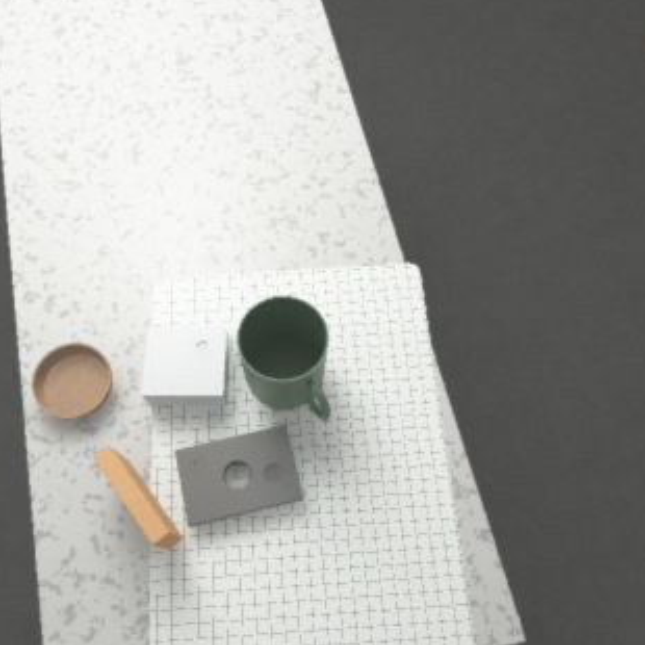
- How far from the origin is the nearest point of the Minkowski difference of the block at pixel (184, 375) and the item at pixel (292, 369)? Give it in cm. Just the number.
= 2.1
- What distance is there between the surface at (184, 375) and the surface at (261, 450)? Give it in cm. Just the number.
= 12.6
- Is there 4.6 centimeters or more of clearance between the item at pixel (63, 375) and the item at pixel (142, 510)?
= Yes.
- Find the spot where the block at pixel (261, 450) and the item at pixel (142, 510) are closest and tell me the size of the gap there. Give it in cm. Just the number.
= 1.3
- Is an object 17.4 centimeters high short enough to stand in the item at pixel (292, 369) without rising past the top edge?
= No.
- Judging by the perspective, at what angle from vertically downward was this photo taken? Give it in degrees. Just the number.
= 24
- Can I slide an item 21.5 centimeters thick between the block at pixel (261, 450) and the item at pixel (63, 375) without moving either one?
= No.
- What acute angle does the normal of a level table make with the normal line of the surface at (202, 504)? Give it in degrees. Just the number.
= 0
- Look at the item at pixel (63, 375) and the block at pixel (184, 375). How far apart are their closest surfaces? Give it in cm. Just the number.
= 4.3
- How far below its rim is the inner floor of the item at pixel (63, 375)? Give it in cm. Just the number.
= 2.0
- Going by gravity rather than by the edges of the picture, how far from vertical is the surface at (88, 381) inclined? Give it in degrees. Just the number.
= 90
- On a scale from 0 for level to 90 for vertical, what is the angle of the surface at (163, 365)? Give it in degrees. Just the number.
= 0
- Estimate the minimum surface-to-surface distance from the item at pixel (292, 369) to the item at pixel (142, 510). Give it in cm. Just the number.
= 16.4
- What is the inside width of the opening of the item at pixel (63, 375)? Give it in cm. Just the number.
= 9.0
